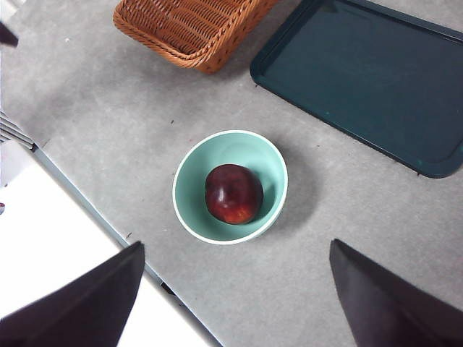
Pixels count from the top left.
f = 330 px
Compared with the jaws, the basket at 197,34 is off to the left.
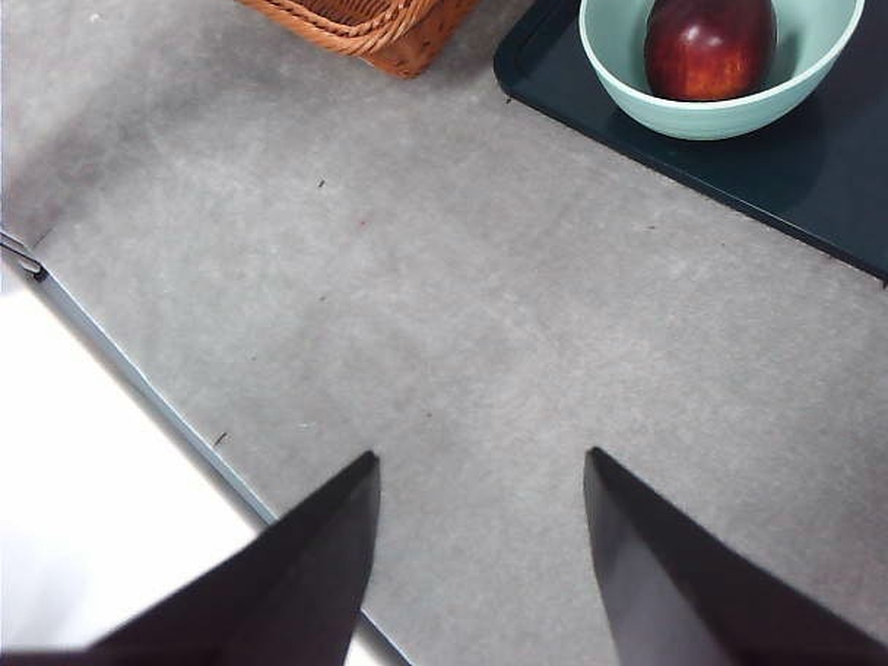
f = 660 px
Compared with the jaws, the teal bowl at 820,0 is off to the right.
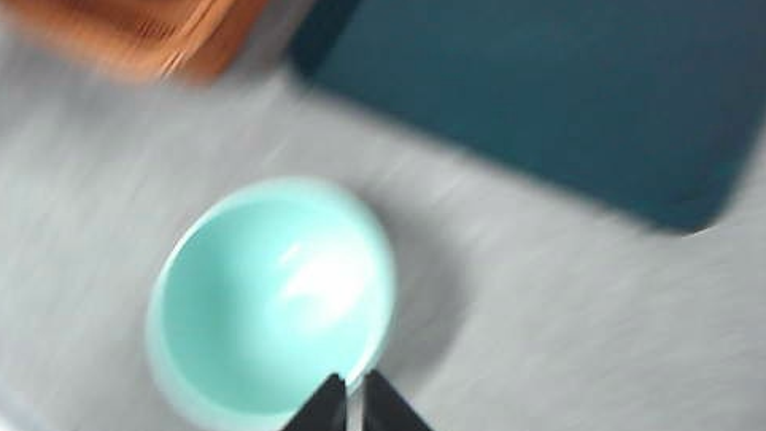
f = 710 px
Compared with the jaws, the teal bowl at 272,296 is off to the left.
